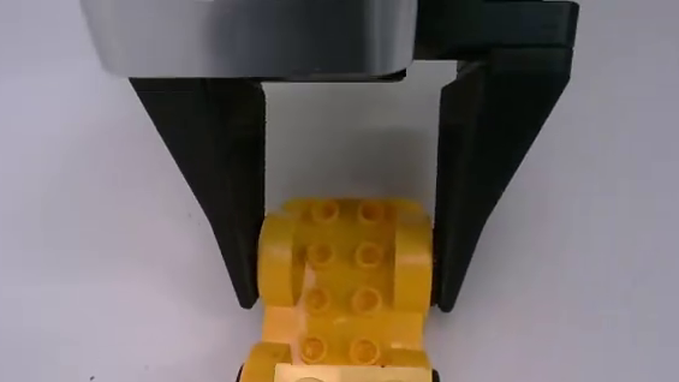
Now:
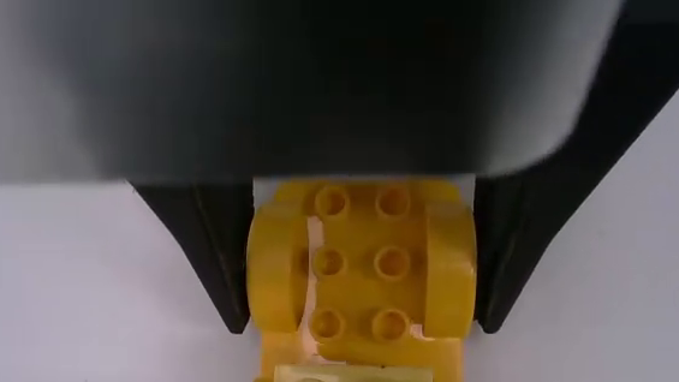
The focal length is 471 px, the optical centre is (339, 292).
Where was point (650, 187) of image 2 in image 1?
[592, 204]
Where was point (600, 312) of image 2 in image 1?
[559, 299]
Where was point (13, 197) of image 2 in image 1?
[91, 228]
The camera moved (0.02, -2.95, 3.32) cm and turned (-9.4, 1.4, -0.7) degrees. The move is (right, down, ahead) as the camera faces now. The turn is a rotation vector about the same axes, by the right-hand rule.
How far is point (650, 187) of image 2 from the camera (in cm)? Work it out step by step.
Match in image 1: (592, 204)
Lens distortion: small
Without the rotation = (592, 204) rotated by (9.4, -1.4, 0.7) degrees = (590, 126)
Parallax in y = 126 - 187 = -61 px
Pixels from centre = 126 - 292 = -166 px
Depth = (focal length · move down - pixels from centre · move ahead) / parallax = (471 · (-2.95) - (-166) · 3.32) / (-61) = (-1389.45 - (-551.12)) / (-61) = -838.33 / (-61) = 13.7 cm
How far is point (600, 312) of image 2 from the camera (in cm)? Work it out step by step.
Match in image 1: (559, 299)
Lens distortion: small
Without the rotation = (559, 299) rotated by (9.4, -1.4, 0.7) degrees = (548, 224)
Parallax in y = 224 - 312 = -88 px
Pixels from centre = 224 - 292 = -68 px
Depth = (focal length · move down - pixels from centre · move ahead) / parallax = (471 · (-2.95) - (-68) · 3.32) / (-88) = (-1389.45 - (-225.76)) / (-88) = -1163.69 / (-88) = 13.2 cm
